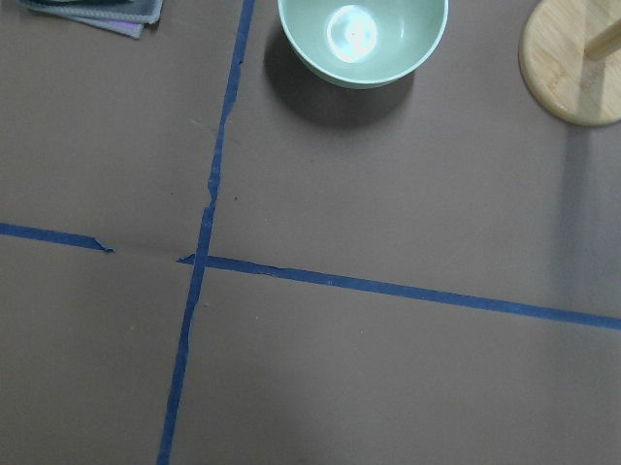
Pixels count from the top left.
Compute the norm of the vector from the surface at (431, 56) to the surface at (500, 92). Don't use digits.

seven centimetres

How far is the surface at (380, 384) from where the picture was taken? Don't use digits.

thirty-nine centimetres

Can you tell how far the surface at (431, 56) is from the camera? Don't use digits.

forty-one centimetres

